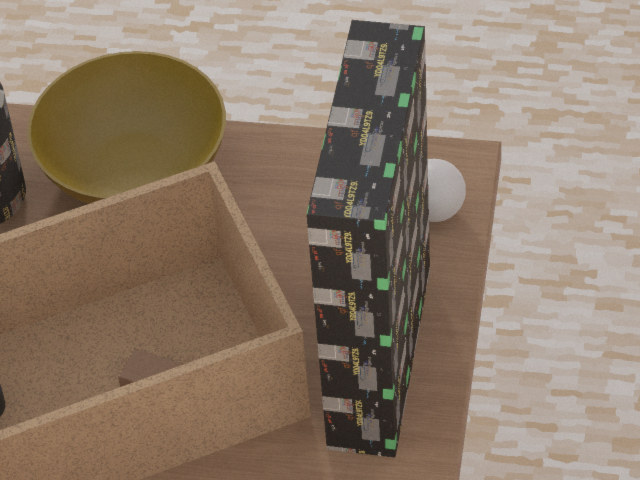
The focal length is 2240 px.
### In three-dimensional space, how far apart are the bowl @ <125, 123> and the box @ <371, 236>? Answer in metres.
Looks like 0.53 m.

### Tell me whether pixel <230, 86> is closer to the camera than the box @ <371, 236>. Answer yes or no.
No.

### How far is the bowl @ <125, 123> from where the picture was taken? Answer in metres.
Depth: 2.11 m.

